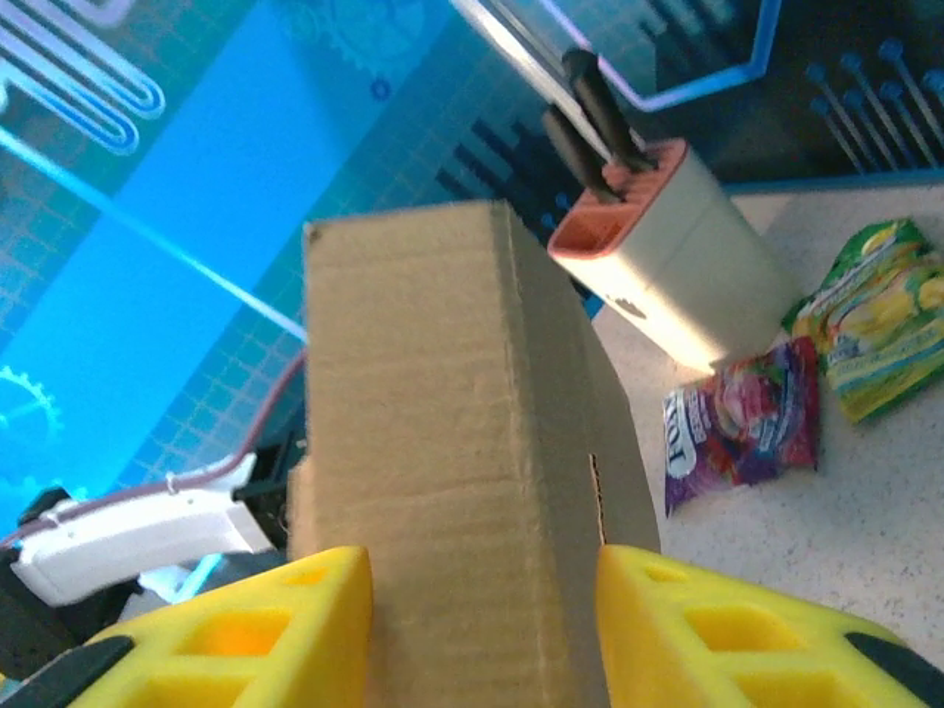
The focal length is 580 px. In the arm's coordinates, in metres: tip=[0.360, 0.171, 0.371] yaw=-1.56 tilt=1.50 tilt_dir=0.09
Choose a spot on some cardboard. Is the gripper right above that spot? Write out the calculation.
Cardboard: at (466, 398)
Spot straight below the gripper: (517, 595)
Error right in the picture ≈ 0.010 m, ignoring height (the point only appears left of the landing spot because of the viewpoint)
Error up in the picture ≈ 0.026 m
Picture right, in the arm's axes = (cos(yaw), sin(yaw)) = (cos(-1.56), sin(-1.56)) = (0.011, -1.000)
Picture up, in the arm's axes = (-sin(yaw), cos(yaw)) = (1.000, 0.011)
Move = error right * picture right + error up * picture up = 0.010 * (0.011, -1.000) + 0.026 * (1.000, 0.011) = (0.026, -0.010) m
New position = tip + move = (0.360, 0.171) + (0.026, -0.010) = (0.386, 0.161) m
Distance to move = sqrt(0.026^2 + (-0.010)^2) = 0.028 m
Lined up (within 0.02 m)? 0.028 >= 0.02, so no
